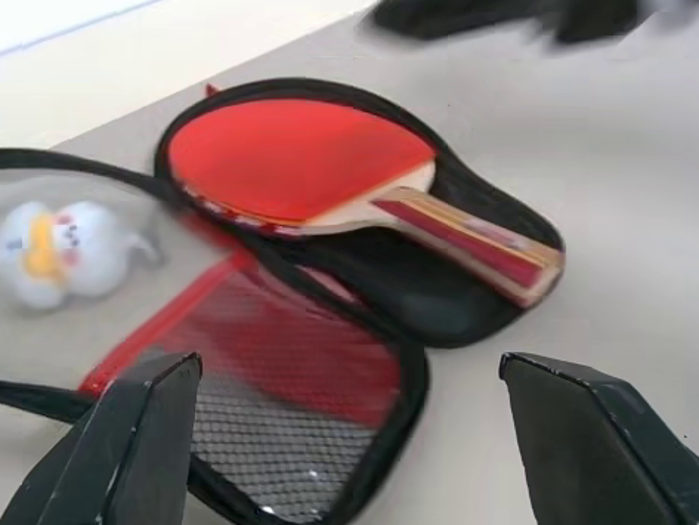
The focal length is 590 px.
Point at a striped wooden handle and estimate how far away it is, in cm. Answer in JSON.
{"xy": [510, 261], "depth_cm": 26.5}
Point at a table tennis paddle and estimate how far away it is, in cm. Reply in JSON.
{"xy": [330, 190], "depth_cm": 31.7}
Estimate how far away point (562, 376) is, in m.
0.084
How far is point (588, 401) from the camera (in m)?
0.076
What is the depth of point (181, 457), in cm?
8.7
